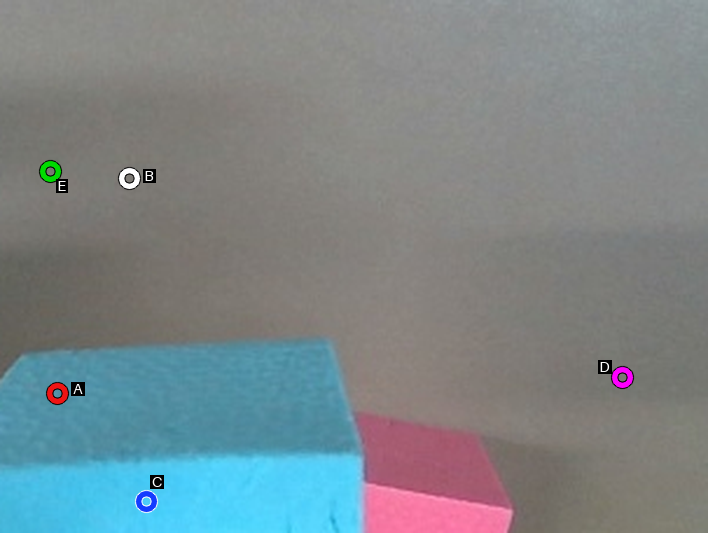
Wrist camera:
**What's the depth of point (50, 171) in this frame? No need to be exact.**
Approx. 33 cm.

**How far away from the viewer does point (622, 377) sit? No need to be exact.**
Approx. 37 cm.

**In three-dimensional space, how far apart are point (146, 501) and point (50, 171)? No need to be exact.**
Approx. 25 cm.

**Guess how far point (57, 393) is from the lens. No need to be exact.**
Approx. 14 cm.

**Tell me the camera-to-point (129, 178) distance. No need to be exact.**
Approx. 33 cm.

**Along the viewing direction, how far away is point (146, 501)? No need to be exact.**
Approx. 11 cm.

